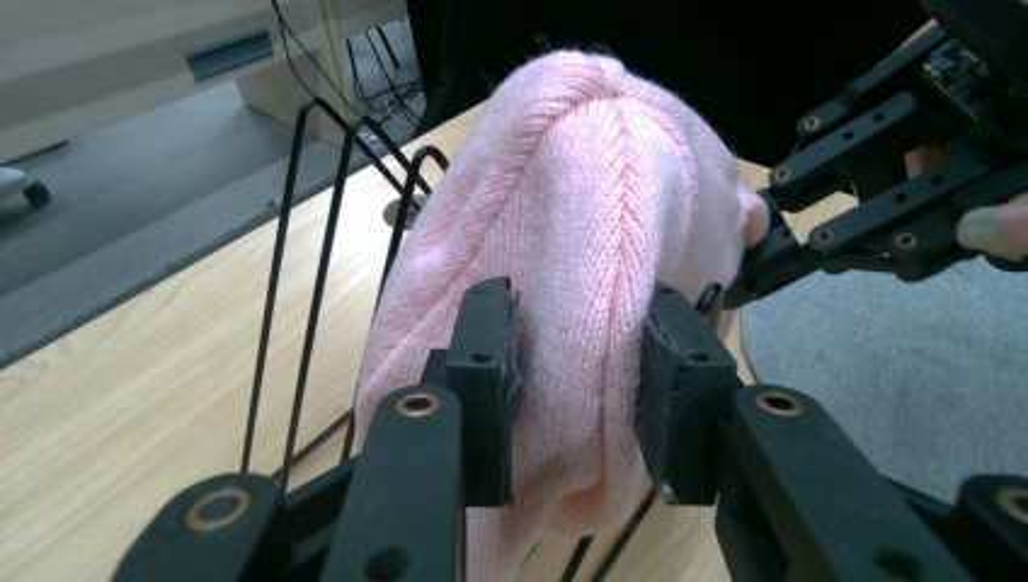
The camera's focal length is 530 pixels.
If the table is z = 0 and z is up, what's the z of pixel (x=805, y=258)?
5.5 inches.
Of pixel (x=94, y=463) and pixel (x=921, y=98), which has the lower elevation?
Pixel (x=94, y=463).
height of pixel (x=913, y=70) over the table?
7.4 inches.
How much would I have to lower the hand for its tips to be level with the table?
6.8 inches.
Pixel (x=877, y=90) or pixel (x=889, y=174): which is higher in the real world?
Pixel (x=877, y=90).
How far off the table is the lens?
10.2 inches.
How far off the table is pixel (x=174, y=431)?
0.0 inches.
